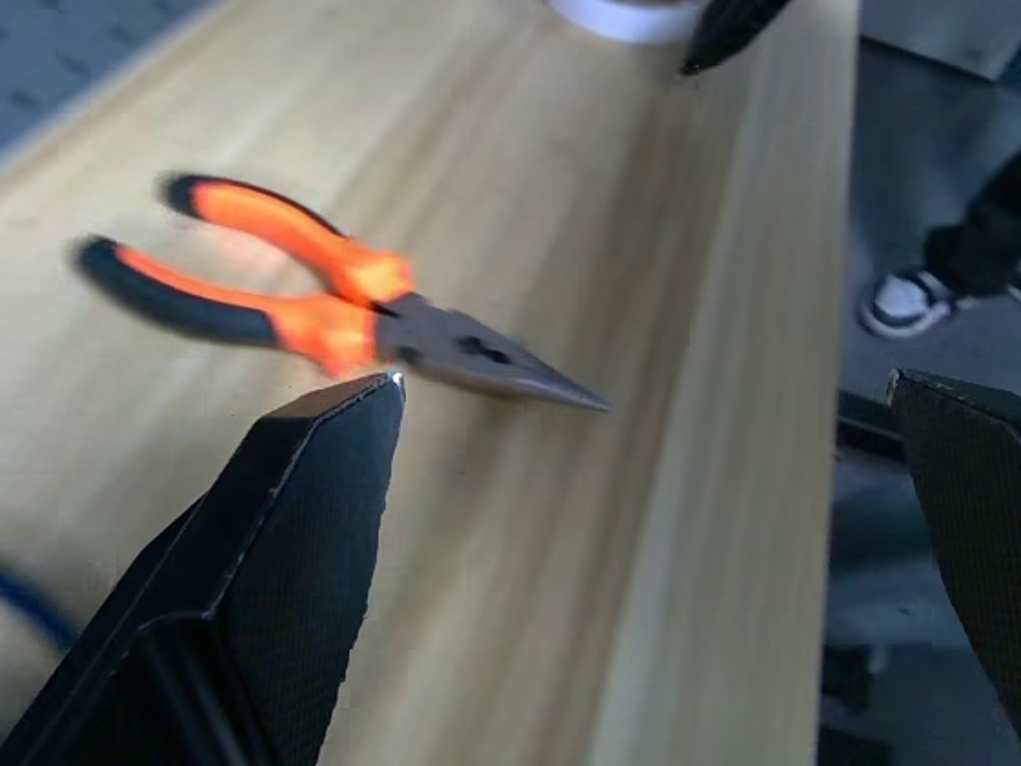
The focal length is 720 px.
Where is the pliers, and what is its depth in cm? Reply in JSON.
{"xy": [374, 319], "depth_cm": 21.1}
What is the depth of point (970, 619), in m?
0.081
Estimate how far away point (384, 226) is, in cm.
25.0
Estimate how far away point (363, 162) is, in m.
0.267
